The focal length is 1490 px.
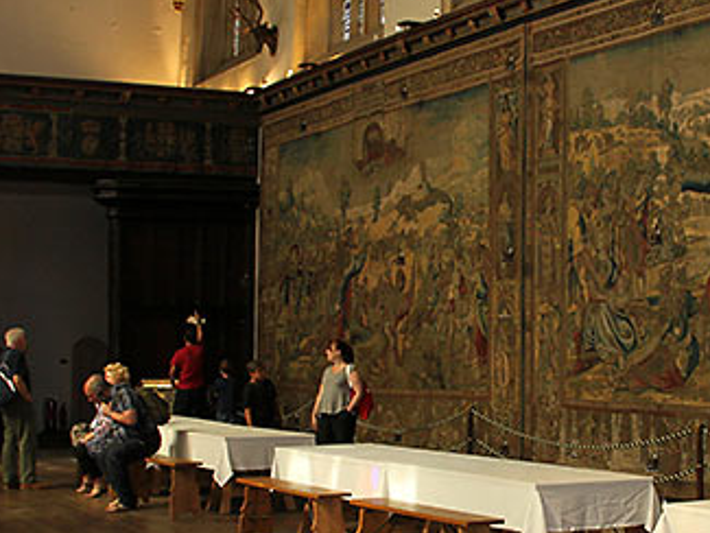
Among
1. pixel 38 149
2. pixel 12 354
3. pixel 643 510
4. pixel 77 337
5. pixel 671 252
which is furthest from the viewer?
pixel 77 337

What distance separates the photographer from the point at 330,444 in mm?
13076

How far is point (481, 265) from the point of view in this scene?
15.0 m

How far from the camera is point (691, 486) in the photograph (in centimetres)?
1139

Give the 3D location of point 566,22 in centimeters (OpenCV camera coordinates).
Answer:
(195, -223, 1365)

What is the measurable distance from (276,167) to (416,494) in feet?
37.2

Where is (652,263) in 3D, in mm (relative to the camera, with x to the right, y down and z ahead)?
(2450, -30, 12147)

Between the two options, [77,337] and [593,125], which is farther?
[77,337]

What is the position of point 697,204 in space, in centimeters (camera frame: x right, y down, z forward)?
(270, -49, 1160)

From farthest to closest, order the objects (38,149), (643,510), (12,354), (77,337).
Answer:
(77,337) > (38,149) > (12,354) > (643,510)

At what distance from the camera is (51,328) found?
2461 cm

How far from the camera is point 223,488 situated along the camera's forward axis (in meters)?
13.5

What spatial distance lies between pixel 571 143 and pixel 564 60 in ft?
2.58

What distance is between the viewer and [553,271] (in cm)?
1370

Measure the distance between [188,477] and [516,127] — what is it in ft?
15.0

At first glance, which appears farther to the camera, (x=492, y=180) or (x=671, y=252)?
(x=492, y=180)

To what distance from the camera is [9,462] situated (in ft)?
53.5

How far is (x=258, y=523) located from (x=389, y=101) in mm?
6674

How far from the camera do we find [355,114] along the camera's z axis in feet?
60.3

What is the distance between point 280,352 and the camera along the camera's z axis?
814 inches

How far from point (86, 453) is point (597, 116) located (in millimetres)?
6201

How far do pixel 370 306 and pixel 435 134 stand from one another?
2548 mm

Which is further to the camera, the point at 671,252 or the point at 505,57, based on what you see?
the point at 505,57
